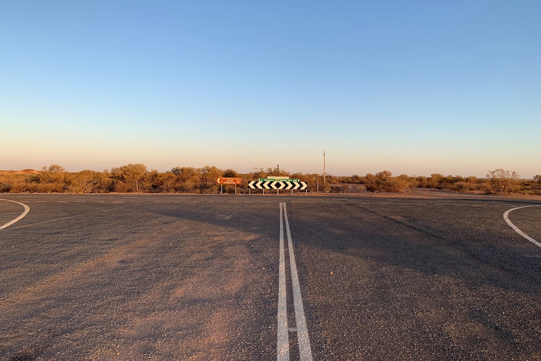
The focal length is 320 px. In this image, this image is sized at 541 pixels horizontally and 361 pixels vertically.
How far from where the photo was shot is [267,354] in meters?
3.11

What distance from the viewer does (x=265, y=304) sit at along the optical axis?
4.28m

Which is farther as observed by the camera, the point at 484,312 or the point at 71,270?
the point at 71,270

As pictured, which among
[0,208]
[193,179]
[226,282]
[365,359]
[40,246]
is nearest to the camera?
[365,359]

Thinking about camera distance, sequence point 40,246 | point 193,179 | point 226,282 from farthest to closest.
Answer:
point 193,179 → point 40,246 → point 226,282

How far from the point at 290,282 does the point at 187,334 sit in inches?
80.1

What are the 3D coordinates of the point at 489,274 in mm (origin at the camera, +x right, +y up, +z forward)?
(3983, -1703, 5762)

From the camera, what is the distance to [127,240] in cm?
838

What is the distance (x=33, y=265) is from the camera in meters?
6.20

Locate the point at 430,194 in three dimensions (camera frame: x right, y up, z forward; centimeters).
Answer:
(1697, -147, 3362)

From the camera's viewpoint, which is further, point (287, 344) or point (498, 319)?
point (498, 319)

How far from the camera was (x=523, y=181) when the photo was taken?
48062mm

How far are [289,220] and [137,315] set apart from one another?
8609 mm

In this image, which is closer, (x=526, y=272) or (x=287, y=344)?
(x=287, y=344)

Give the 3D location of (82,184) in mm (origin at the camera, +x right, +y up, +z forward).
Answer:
(-20495, -479, 34500)

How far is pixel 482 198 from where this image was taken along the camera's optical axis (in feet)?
83.5

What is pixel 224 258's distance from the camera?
6.66 meters

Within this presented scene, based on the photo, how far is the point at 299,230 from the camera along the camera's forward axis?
10055 millimetres

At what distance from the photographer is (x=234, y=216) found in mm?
13109

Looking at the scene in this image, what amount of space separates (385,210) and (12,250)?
14.1 metres

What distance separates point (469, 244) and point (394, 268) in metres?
3.50

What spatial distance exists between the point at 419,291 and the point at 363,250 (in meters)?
2.58

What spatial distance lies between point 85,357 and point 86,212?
12500mm
